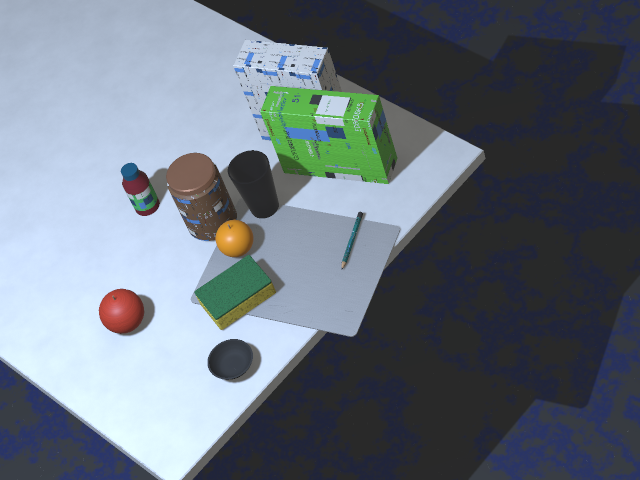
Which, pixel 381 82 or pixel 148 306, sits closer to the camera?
pixel 148 306

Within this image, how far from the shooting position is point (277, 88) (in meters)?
2.730

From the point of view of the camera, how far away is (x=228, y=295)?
266.0cm

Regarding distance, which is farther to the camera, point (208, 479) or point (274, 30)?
point (274, 30)

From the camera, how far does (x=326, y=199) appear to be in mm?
2785

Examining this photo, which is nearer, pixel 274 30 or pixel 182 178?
pixel 182 178

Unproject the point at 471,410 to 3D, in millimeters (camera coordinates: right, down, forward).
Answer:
(303, 341, 3236)

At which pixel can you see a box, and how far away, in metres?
(330, 134), 2.703 metres

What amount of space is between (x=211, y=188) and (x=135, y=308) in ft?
0.772

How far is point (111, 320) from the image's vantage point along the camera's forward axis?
266.4cm

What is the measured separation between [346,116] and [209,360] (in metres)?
0.458

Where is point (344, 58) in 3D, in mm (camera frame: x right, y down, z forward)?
(59, -436, 3880)

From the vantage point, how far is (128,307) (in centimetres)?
266.4

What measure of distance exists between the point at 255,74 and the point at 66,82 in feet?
1.700

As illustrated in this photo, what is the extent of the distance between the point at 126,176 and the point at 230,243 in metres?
0.227

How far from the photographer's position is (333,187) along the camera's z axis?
2.797 meters

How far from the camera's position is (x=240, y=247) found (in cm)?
271.2

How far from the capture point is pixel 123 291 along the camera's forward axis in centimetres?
268.2

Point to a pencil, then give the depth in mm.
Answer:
[352,239], 2708 mm
